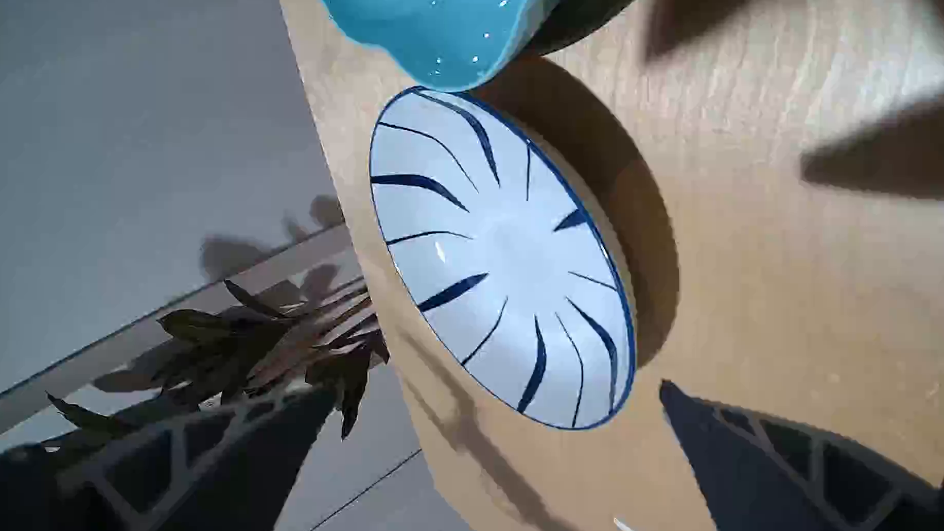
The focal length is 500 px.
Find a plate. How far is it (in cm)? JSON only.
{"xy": [504, 249], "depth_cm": 29.5}
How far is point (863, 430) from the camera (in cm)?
17.8
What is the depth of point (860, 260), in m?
0.153
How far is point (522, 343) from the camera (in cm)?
32.1
